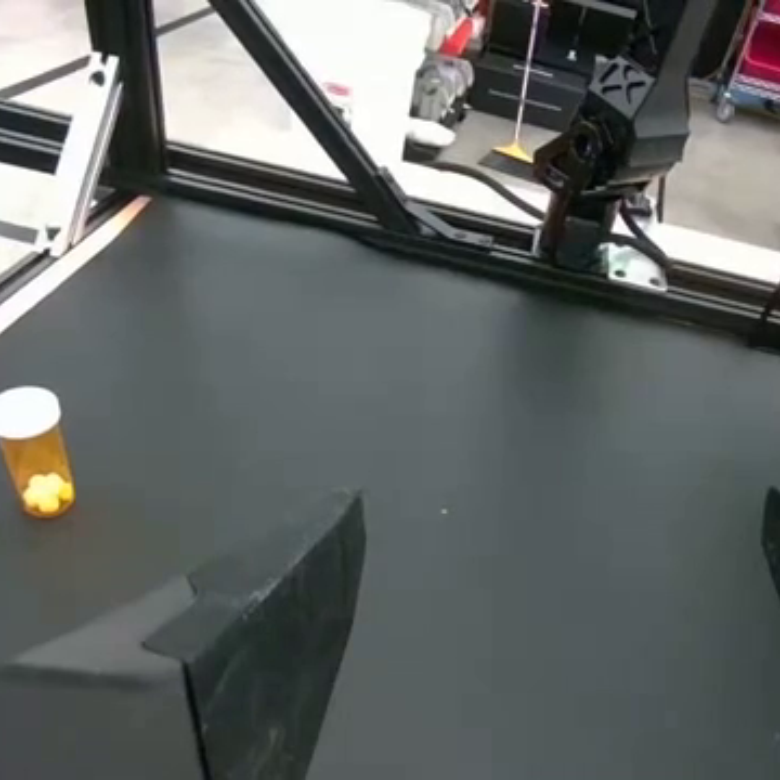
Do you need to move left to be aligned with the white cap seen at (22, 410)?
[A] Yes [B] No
[A] Yes
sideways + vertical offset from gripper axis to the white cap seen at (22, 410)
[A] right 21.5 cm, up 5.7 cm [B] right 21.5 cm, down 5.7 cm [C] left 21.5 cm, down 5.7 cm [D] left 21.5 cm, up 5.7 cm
[C] left 21.5 cm, down 5.7 cm
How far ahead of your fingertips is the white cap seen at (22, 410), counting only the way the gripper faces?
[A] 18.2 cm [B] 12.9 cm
[A] 18.2 cm
